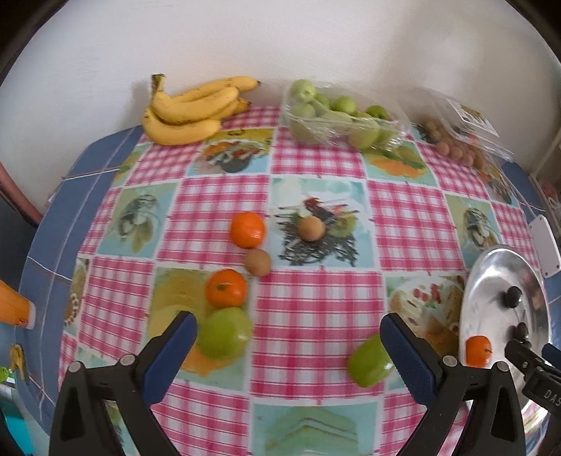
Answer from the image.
Could you tell me how far apart the point at (342, 127) and the point at (414, 149) really are? Reply in plain English. Just about 0.157 m.
Distance of the round brown fruit @ (310, 228) relative to the kiwi @ (258, 262)? Reply in plain English. About 0.061 m.
Identify the one closer to the camera: the point at (171, 238) or the point at (414, 149). Reply in plain English. Closer: the point at (171, 238)
Does the kiwi @ (258, 262) fall at a range of less than 0.44 m from the camera? True or false? True
I want to know how far the round brown fruit @ (310, 228) is from the camera. Reply in plain English. About 0.217 m from the camera.
How far is the point at (441, 182) away from the point at (152, 351)? Reply in plain English. ~0.376 m
